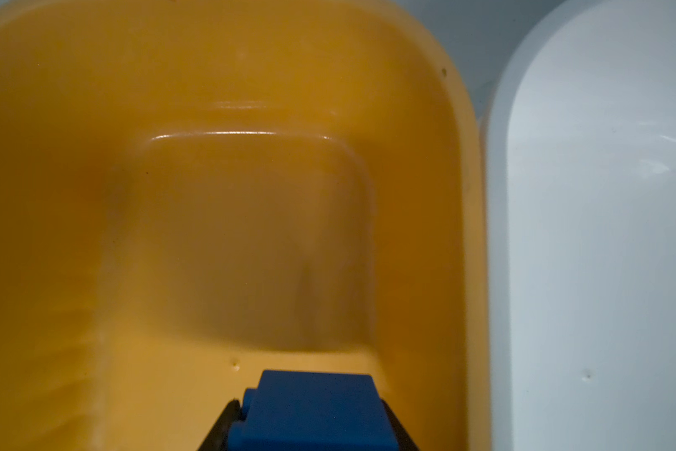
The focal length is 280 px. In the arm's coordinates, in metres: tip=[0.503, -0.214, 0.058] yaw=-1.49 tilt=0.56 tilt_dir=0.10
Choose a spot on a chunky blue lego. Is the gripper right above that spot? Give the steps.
Chunky blue lego: at (314, 427)
Going straight down, the gripper lands at: (302, 411)
Error right in the image ≈ 0.003 m
Error up in the image ≈ 0.008 m (measured in the arm's xy plane; from this camera angle, the point appears below the landing spot)
Image right, in the arm's axes = (cos(yaw), sin(yaw)) = (cos(-1.49), sin(-1.49)) = (0.081, -0.997)
Image up, in the arm's axes = (-sin(yaw), cos(yaw)) = (0.997, 0.081)
Move = error right × image right + error up × image up = 0.003 × (0.081, -0.997) + 0.008 × (0.997, 0.081) = (0.008, -0.002) m
New position = tip + move = (0.503, -0.214) + (0.008, -0.002) = (0.511, -0.216) m
Length of the move = √(0.008² + (-0.002)²) = 0.008 m
Lined up (within 0.02 m)? 0.008 < 0.02, so yes
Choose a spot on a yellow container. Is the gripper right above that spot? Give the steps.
Yellow container: at (1, 149)
Going straight down, the gripper lands at: (302, 411)
Error right in the image ≈ -0.106 m
Error up in the image ≈ 0.085 m
Image right, in the arm's axes = (cos(yaw), sin(yaw)) = (cos(-1.49), sin(-1.49)) = (0.081, -0.997)
Image up, in the arm's axes = (-sin(yaw), cos(yaw)) = (0.997, 0.081)
Move = error right × image right + error up × image up = -0.106 × (0.081, -0.997) + 0.085 × (0.997, 0.081) = (0.076, 0.113) m
New position = tip + move = (0.503, -0.214) + (0.076, 0.113) = (0.579, -0.101) m
Length of the move = √(0.076² + 0.113²) = 0.136 m
Lined up (within 0.02 m)? 0.136 ≥ 0.02, so no
